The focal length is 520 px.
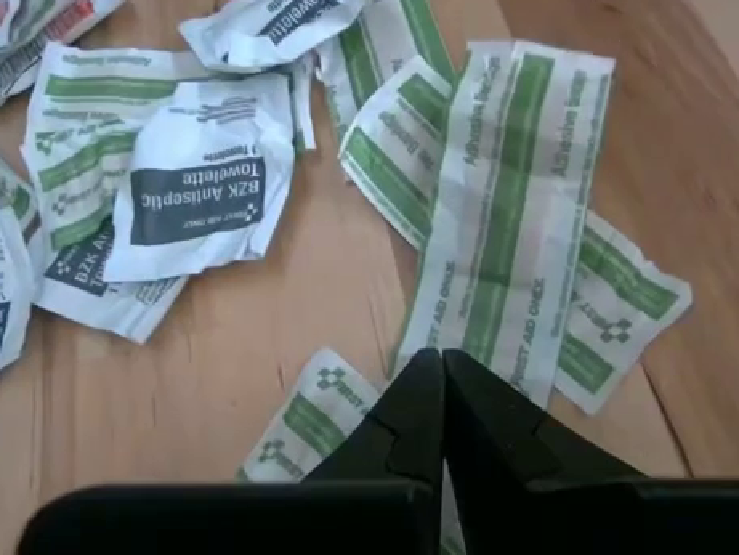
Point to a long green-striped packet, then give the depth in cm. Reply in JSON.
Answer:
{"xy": [507, 231], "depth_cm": 11.7}

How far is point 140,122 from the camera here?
0.493 feet

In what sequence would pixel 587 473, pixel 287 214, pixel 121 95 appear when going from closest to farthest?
1. pixel 587 473
2. pixel 287 214
3. pixel 121 95

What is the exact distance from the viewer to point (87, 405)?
132 mm

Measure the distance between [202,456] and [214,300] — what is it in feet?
0.12

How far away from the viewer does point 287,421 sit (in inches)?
4.62

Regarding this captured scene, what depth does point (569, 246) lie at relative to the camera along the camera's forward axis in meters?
0.11

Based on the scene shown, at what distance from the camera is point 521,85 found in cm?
11.8

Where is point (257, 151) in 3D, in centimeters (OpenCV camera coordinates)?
(-2.9, -3.3, 13.7)

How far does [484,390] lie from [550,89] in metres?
0.07

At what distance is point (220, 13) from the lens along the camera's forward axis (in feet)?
0.52

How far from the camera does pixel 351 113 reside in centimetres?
13.8

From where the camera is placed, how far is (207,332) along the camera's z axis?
130mm

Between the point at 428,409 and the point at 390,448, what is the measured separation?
0.01m

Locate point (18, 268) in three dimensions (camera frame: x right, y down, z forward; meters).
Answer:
(-0.095, -0.002, 0.146)

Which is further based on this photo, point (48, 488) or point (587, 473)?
point (48, 488)

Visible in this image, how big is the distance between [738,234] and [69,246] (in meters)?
0.16
